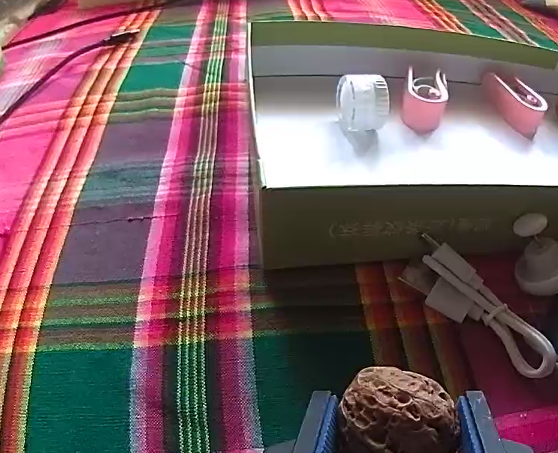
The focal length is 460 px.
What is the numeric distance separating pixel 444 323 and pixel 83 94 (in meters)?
0.234

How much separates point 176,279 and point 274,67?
0.146 meters

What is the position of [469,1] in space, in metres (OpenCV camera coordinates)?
(0.194, -0.260, 0.444)

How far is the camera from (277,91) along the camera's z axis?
24.5 centimetres

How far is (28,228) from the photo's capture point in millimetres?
177

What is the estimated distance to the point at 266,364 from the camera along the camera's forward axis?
0.442 ft

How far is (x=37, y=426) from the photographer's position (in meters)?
0.119

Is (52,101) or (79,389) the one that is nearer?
(79,389)

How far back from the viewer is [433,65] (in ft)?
0.848

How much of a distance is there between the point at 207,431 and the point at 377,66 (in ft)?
0.715

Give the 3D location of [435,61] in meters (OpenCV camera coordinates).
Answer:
(0.088, -0.102, 0.256)

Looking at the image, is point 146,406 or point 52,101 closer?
point 146,406

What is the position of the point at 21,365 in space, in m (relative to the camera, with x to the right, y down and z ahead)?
(-0.089, 0.041, 0.133)

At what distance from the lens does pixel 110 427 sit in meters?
0.120

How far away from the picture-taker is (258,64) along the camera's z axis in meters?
0.252

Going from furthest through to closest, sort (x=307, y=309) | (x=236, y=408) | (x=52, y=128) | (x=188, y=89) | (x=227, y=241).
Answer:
(x=188, y=89) > (x=52, y=128) > (x=227, y=241) > (x=307, y=309) > (x=236, y=408)

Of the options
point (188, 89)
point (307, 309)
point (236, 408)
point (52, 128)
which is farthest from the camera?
point (188, 89)

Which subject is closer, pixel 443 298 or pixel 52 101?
pixel 443 298

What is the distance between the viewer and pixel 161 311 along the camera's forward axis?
14.8cm

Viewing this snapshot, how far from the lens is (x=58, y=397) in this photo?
0.126 meters

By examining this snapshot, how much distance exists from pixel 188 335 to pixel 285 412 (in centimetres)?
4.0

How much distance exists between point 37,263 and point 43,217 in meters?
0.026

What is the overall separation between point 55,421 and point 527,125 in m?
0.261
